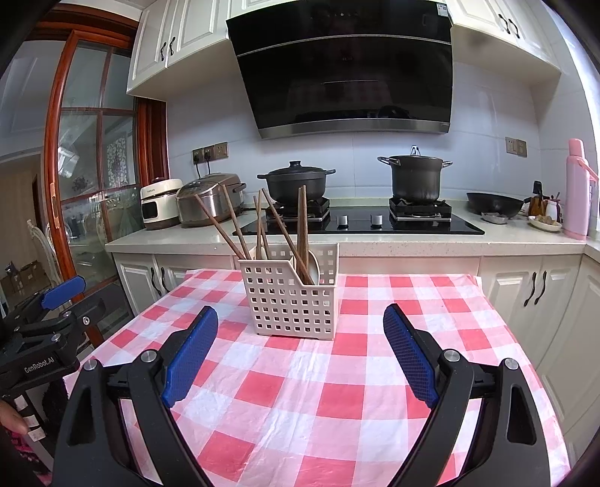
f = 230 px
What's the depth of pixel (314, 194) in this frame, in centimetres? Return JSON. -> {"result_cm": 82.5}
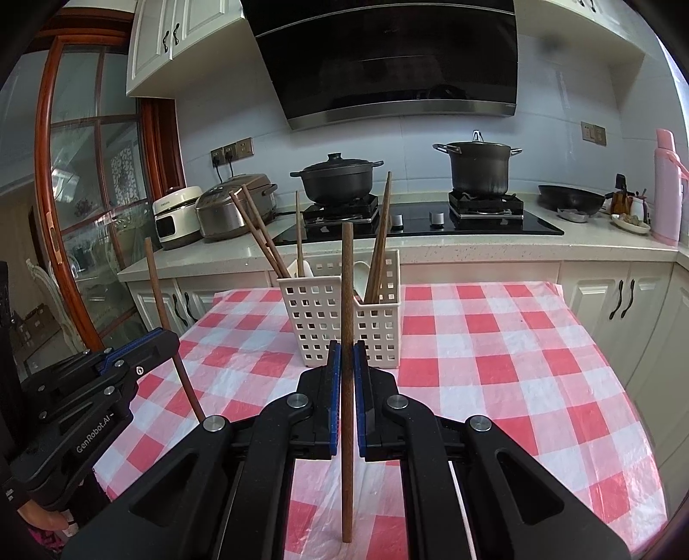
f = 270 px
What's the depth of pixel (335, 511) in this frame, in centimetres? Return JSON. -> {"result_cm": 18.0}
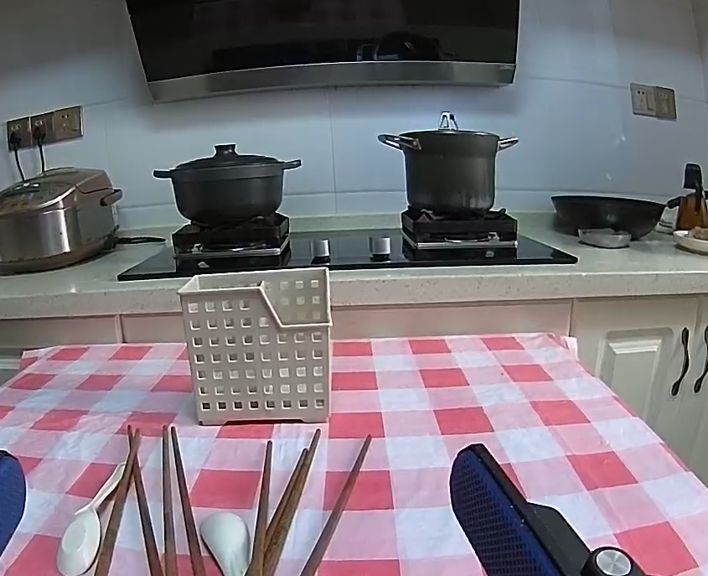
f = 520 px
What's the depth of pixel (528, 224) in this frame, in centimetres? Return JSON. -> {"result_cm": 127.6}
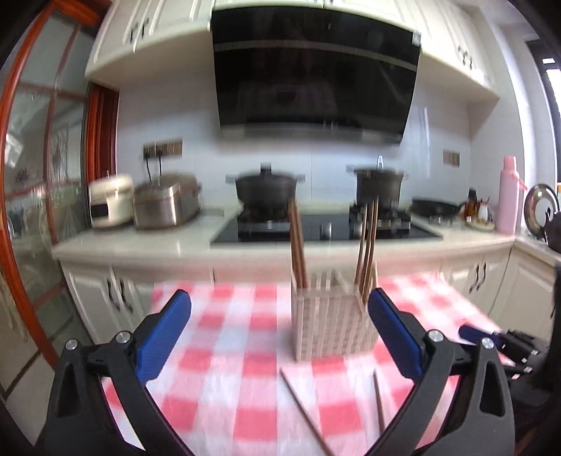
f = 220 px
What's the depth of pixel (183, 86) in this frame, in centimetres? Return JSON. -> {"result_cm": 90.5}
